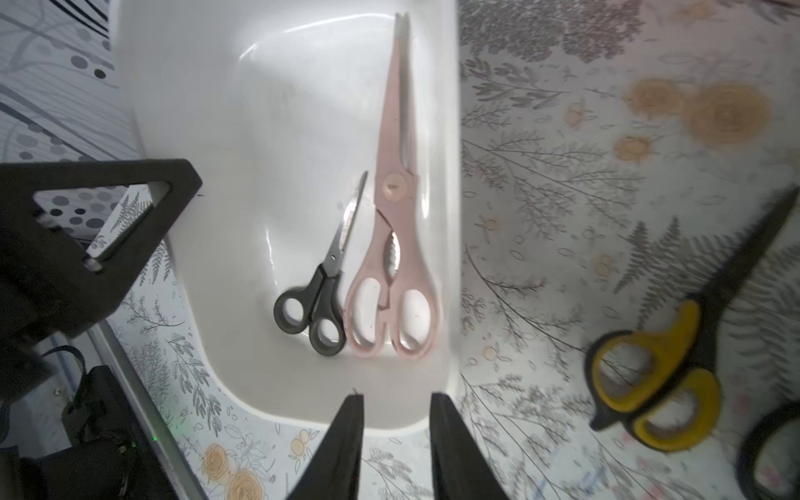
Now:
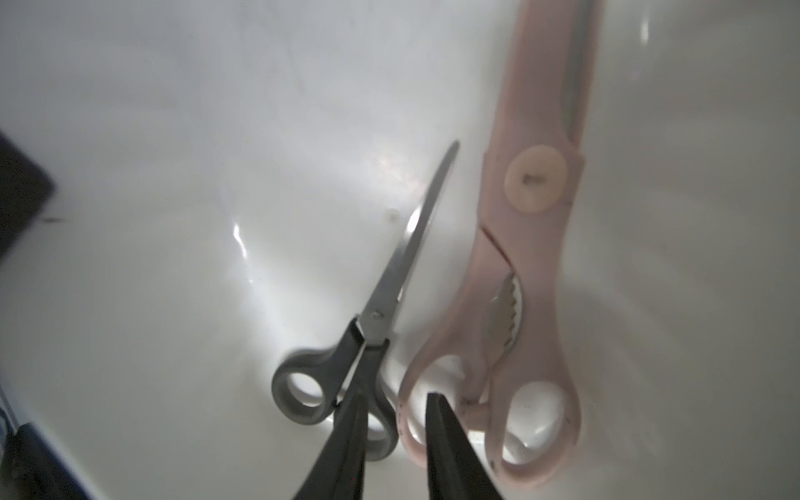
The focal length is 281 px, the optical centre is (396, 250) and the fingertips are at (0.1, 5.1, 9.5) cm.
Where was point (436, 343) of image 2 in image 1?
[361, 275]
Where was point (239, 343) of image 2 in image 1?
[257, 281]
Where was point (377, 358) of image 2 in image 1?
[333, 285]
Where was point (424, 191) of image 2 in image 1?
[354, 193]
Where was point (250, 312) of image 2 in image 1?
[266, 263]
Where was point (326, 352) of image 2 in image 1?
[305, 285]
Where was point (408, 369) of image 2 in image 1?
[349, 290]
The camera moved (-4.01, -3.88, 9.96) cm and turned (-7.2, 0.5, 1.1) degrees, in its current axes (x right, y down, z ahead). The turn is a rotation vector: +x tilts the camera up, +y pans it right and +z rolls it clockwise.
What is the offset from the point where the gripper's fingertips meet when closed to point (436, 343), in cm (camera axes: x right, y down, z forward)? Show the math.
Same point in image 1: (361, 275)
Lens distortion: small
Corrected for the turn = (361, 275) rotated by (7.2, -0.5, -1.1) degrees = (359, 240)
Disparity in y = 240 − 343 = -103 px
Pixels from centre = 240 − 250 = -10 px
Depth = (focal length × move down − pixels from centre × move ahead) / disparity = (281 × (-3.88) − (-10) × 9.96) / (-103) = (-1090.28 − (-99.6)) / (-103) = -990.68 / (-103) = 9.6 cm
Right of the camera ≈ 1.4 cm
Down from the camera ≈ 3.0 cm
From the fingertips = (right, down, depth) − fingertips = (1.4, 3.0, 9.6) − (0.1, 5.1, 9.5) = (1.3, -2.1, 0.1) cm
Between the fingers? no
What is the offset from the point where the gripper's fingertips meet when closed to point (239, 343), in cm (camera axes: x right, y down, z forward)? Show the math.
Same point in image 1: (257, 281)
Lens distortion: small
Corrected for the turn = (257, 281) rotated by (7.2, -0.5, -1.1) degrees = (255, 248)
Disparity in y = 248 − 343 = -95 px
Pixels from centre = 248 − 250 = -2 px
Depth = (focal length × move down − pixels from centre × move ahead) / disparity = (281 × (-3.88) − (-2) × 9.96) / (-95) = (-1090.28 − (-19.92)) / (-95) = -1070.36 / (-95) = 11.3 cm
Right of the camera ≈ -6.3 cm
Down from the camera ≈ 3.5 cm
From the fingertips = (right, down, depth) − fingertips = (-6.3, 3.5, 11.3) − (0.1, 5.1, 9.5) = (-6.4, -1.6, 1.8) cm
Between the fingers? no
